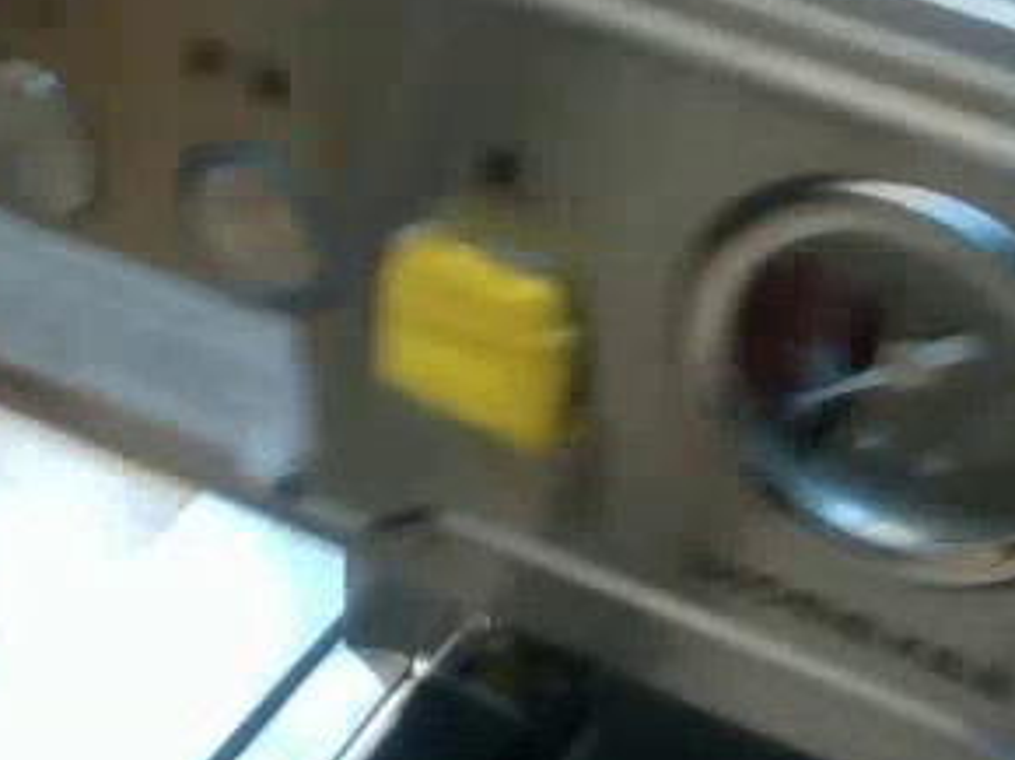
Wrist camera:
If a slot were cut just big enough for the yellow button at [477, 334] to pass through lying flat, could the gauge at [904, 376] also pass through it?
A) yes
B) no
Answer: B
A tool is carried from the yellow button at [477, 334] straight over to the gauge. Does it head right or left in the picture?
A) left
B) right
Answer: B
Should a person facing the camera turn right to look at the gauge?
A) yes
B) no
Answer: B
